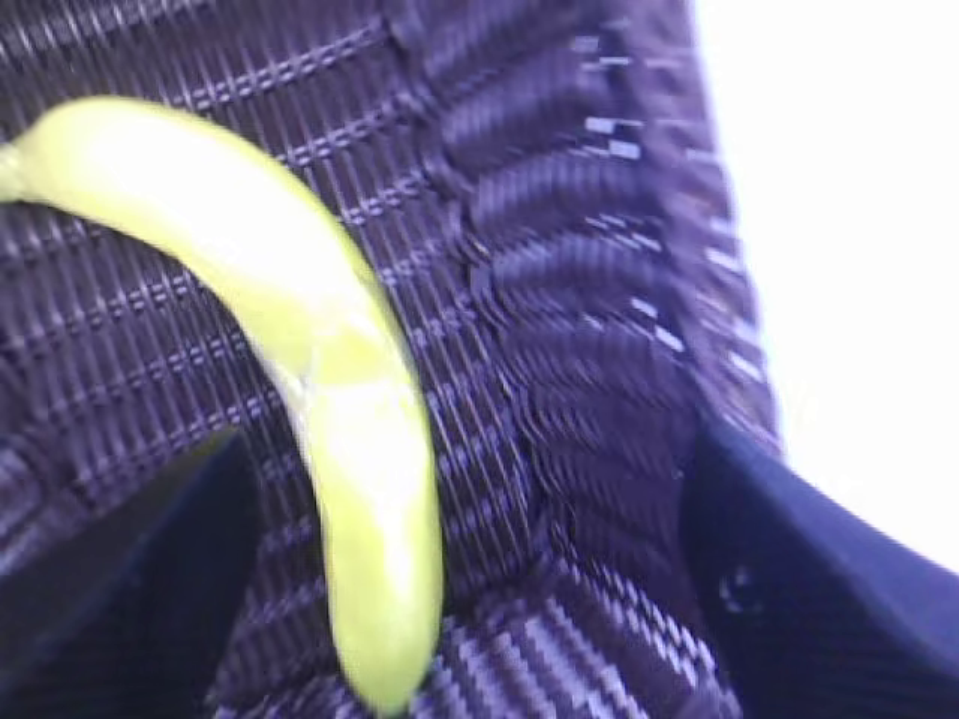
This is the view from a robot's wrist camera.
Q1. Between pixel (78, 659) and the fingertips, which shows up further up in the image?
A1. the fingertips

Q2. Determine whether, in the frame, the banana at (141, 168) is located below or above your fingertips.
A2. above

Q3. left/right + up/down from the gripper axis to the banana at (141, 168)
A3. 0.081 meters left; 0.034 meters up

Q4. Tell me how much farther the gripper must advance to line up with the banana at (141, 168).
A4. 0.087 meters

